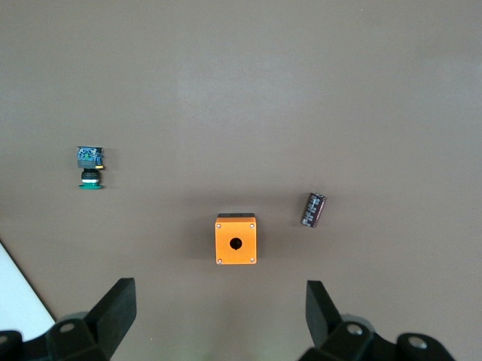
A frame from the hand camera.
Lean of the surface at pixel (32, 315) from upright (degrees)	6 deg
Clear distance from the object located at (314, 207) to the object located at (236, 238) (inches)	4 in
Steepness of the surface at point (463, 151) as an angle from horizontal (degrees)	0 deg
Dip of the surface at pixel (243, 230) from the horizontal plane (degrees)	2 deg
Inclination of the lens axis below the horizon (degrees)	80 deg
